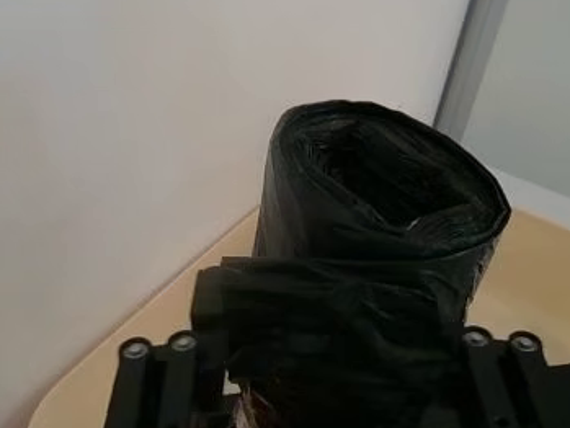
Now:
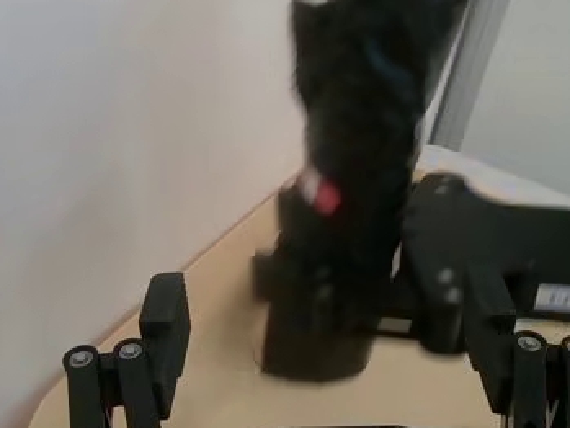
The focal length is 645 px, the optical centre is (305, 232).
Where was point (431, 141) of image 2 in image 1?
hidden
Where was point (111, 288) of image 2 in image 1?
[109, 290]
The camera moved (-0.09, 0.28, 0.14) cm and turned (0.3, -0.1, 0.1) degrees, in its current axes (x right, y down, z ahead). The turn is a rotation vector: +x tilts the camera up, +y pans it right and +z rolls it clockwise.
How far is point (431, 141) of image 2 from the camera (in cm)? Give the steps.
Match in image 1: hidden, so can't triangulate
Estimated depth ≈ 85.0 cm
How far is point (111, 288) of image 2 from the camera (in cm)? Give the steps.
Match in image 1: (109, 290)
Lens distortion: small
Without the rotation = (109, 290) rotated by (-0.3, 0.1, -0.1) degrees = (110, 294)
Shift in y = 294 - 288 = 6 px, too small to triangulate
Estimated depth ≈ 30.6 cm
